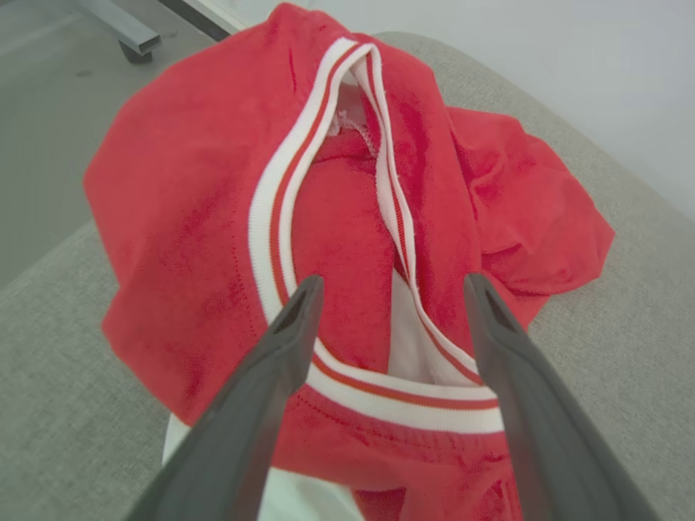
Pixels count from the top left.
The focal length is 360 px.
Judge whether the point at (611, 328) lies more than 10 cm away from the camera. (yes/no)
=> yes
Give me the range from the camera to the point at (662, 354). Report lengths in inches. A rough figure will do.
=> 7
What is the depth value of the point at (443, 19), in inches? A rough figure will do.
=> 16
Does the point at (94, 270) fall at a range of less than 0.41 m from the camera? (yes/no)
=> yes
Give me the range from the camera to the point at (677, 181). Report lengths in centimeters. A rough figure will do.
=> 37
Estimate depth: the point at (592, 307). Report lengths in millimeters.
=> 196
